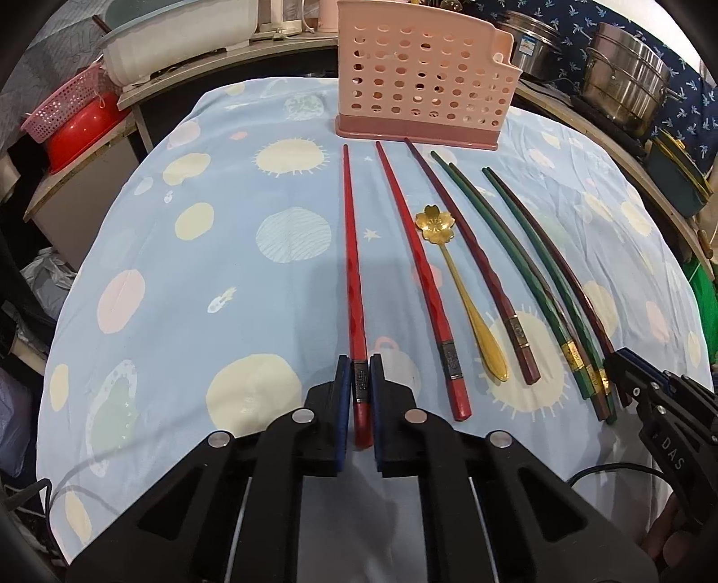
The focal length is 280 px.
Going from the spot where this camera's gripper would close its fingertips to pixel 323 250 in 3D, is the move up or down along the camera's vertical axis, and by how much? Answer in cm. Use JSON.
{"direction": "up", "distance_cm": 5.9}

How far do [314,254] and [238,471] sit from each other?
0.12 m

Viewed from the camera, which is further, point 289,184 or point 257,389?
point 289,184

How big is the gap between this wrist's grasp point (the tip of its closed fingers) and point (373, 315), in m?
0.03

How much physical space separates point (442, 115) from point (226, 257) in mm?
235

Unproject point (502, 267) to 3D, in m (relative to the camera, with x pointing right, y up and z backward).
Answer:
(0.095, 0.016, -0.166)

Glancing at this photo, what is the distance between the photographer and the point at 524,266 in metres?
0.16

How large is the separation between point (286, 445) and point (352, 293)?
0.309ft

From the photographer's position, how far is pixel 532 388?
4.84 inches

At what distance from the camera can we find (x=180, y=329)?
0.13 m

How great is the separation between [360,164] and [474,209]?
10.1cm

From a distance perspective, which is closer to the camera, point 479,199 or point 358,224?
point 358,224

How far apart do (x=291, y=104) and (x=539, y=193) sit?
0.30m

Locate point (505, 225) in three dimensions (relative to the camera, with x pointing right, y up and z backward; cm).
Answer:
(10.9, 4.9, -18.3)

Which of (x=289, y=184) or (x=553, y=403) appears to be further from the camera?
(x=289, y=184)

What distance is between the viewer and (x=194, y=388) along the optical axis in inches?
4.45

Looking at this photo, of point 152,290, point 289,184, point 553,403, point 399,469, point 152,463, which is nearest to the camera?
point 399,469

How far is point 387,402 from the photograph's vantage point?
0.09m

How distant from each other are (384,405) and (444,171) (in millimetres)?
207

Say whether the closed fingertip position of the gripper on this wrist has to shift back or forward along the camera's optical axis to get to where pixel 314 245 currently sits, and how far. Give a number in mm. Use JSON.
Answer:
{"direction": "forward", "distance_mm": 36}

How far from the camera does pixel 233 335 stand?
0.432 feet

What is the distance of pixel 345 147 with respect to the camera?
23.2 centimetres

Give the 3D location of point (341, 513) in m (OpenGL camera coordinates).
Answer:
(-0.008, -0.094, -0.089)

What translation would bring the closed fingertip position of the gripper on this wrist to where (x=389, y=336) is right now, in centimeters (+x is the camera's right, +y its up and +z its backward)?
(1.5, 1.2, -0.7)

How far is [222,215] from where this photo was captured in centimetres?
17.7

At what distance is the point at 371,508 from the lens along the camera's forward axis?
9.1 cm

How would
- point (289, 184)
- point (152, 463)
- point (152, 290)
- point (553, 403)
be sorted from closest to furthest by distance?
point (152, 463) → point (553, 403) → point (152, 290) → point (289, 184)
